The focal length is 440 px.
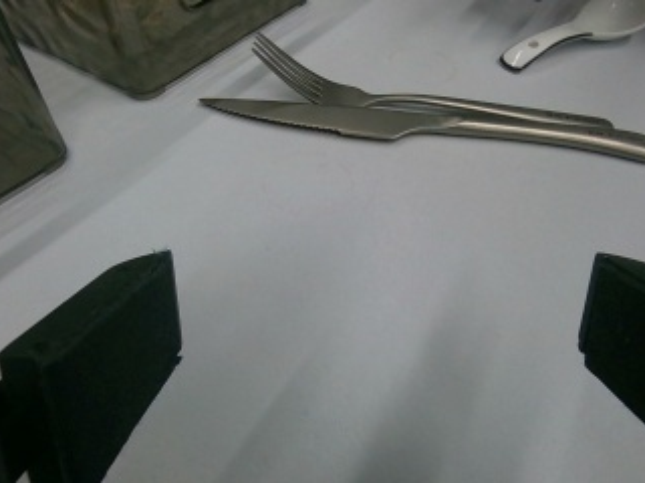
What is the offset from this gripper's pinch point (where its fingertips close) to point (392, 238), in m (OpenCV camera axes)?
(0.013, -0.008, 0.063)

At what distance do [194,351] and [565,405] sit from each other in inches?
4.78

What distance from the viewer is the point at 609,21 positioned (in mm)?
286

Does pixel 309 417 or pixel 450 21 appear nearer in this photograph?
pixel 309 417

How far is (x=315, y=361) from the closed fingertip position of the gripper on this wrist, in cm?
4.8

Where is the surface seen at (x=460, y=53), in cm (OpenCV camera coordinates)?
(8.6, -11.7, 26.7)

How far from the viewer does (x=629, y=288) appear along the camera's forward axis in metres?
0.071

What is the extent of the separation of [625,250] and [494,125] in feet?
0.268

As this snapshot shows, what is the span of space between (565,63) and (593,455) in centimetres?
23.6

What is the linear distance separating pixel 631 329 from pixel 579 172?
161 millimetres

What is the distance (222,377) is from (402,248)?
0.269 ft

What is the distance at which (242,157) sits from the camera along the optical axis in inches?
7.79

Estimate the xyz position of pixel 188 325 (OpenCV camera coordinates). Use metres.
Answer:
(-0.045, 0.028, 0.148)

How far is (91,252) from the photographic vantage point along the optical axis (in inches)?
6.44

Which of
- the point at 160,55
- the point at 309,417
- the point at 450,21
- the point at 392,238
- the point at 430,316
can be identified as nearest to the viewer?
the point at 309,417

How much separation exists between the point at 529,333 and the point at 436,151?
0.315 ft

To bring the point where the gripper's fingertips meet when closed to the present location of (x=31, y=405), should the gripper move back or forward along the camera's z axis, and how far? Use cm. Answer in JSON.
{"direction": "back", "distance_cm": 5.3}

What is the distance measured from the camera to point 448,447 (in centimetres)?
12.9

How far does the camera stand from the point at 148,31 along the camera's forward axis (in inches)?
7.75

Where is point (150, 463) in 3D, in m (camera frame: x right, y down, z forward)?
(-0.048, 0.062, 0.122)

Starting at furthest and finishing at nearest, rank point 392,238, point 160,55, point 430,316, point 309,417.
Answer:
1. point 160,55
2. point 392,238
3. point 430,316
4. point 309,417

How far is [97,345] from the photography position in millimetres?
68

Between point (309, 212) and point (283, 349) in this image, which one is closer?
point (283, 349)

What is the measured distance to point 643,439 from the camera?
13.3cm

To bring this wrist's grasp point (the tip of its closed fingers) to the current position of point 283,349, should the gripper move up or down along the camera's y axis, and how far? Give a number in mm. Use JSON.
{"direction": "down", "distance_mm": 29}

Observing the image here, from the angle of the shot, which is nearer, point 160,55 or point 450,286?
point 450,286

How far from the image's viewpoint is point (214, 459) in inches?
4.87
